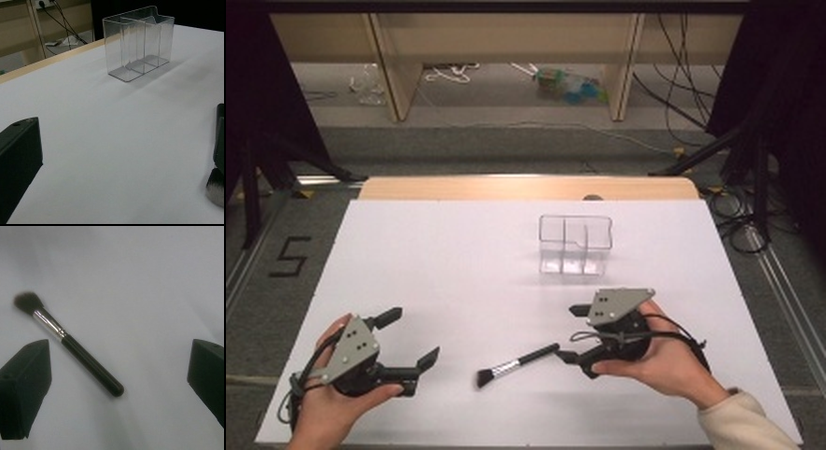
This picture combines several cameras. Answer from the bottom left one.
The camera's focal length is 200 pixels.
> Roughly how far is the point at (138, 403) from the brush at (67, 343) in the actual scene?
~8.6 cm
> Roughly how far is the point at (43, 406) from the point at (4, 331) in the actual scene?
~8.8 cm
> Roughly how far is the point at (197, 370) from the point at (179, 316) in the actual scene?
~15.1 cm
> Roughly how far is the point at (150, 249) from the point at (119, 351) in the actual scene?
~18.5 cm
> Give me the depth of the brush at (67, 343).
~19.5 cm
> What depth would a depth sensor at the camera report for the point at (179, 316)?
~23.5 cm
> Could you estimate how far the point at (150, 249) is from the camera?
~30.4 cm
